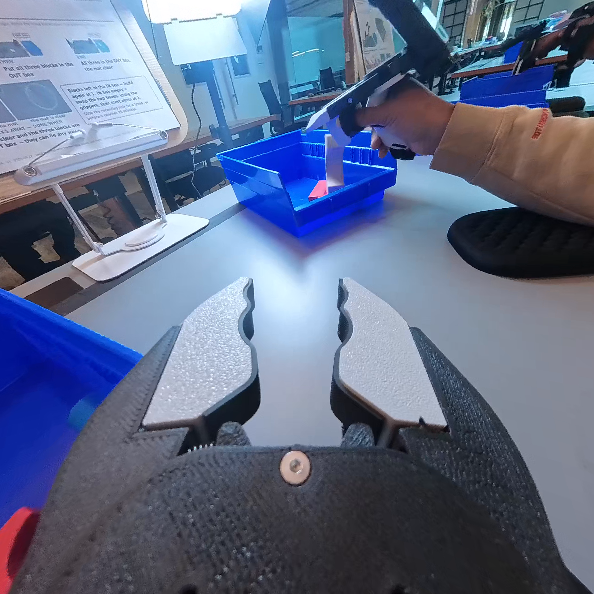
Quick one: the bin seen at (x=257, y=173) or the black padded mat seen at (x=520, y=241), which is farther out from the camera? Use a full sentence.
Comparing how far the black padded mat seen at (x=520, y=241) and the bin seen at (x=257, y=173) are from the camera, the farther is the bin.
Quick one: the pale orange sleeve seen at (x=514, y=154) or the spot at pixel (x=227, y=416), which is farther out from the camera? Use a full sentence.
Comparing how far the spot at pixel (x=227, y=416) and the pale orange sleeve seen at (x=514, y=154) are from the camera, the farther is the pale orange sleeve seen at (x=514, y=154).
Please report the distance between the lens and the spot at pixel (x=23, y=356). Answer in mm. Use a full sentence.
Seen from the camera, the spot at pixel (x=23, y=356) lies at a depth of 261 mm.
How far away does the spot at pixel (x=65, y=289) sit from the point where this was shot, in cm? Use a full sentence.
From the viewpoint of this photo, the spot at pixel (x=65, y=289) is 40.1 cm away.
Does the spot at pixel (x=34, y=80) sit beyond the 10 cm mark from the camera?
yes
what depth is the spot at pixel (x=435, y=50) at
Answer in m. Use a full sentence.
The spot at pixel (x=435, y=50) is at a depth of 0.266 m.
